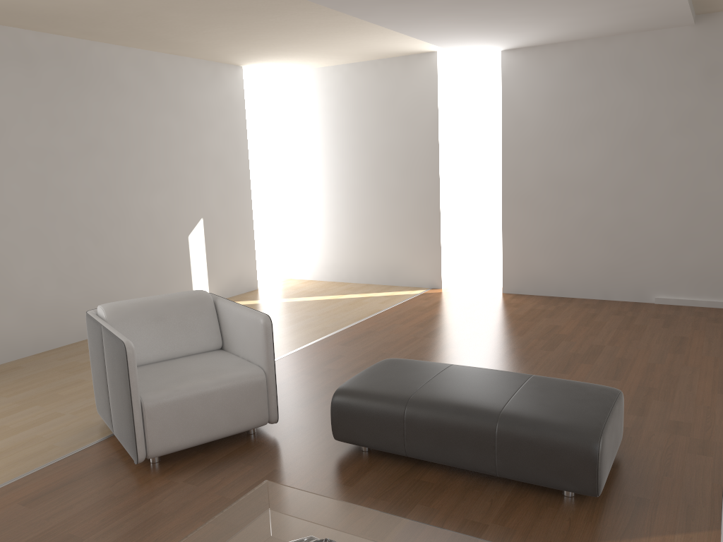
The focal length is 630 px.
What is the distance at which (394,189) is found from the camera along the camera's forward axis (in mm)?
7214

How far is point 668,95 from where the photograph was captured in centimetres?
566

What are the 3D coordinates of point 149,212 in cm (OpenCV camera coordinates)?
(-207, -57, 610)

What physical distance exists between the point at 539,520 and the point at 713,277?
4199 mm

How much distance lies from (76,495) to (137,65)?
14.2 ft

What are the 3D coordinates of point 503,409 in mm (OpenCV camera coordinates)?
(623, 607, 2740)

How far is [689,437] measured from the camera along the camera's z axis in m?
3.16

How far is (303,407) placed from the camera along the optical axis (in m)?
3.76

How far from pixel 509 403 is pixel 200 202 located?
474 cm

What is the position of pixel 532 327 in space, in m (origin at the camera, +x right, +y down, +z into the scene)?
(1.46, 0.48, 5.35)

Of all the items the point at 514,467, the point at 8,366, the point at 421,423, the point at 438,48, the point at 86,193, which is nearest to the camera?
the point at 514,467

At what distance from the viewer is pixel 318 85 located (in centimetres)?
749

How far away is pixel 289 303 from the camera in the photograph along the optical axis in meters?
6.67

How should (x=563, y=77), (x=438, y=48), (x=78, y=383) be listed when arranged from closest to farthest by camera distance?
1. (x=78, y=383)
2. (x=563, y=77)
3. (x=438, y=48)

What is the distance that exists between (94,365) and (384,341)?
7.56 feet

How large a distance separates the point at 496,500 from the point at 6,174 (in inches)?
172

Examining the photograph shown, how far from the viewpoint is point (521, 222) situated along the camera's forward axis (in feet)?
21.4

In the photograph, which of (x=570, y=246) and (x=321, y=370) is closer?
(x=321, y=370)

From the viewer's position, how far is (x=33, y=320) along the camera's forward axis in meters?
5.13

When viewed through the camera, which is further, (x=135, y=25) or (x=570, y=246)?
(x=570, y=246)

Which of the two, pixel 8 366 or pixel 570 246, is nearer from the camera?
pixel 8 366

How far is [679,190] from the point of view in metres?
5.74

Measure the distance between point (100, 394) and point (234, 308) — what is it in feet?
2.86
